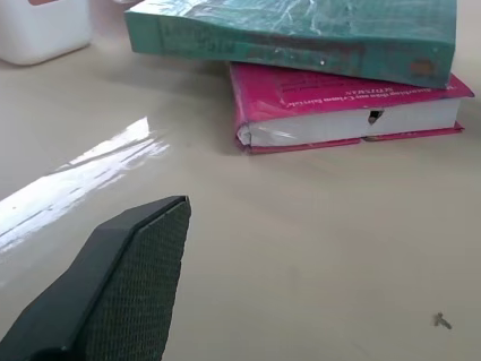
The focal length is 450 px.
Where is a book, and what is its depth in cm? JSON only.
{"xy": [378, 26], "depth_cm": 29.4}
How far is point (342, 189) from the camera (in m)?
0.248
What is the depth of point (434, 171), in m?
0.265
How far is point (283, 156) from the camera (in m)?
0.273
